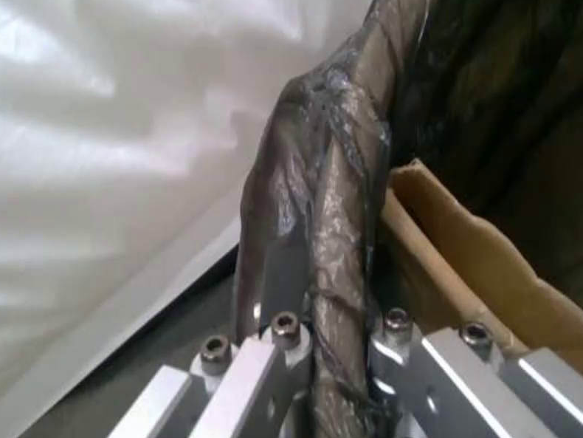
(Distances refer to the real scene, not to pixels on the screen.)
1. Report the point-to-point distance between the spot at pixel (176,219) and the spot at pixel (303,1). No need to be exact. Tell me briefly.
Looks like 16 cm.
2. What is the distance between the spot at pixel (108,326) and the spot at pixel (301,35), measured point to point? No need to be exact. Tell me briefly.
approx 24 cm
3. The spot at pixel (176,219) is how far from the camera? No need to be exact. Tell me briefly.
It's roughly 30 cm from the lens.
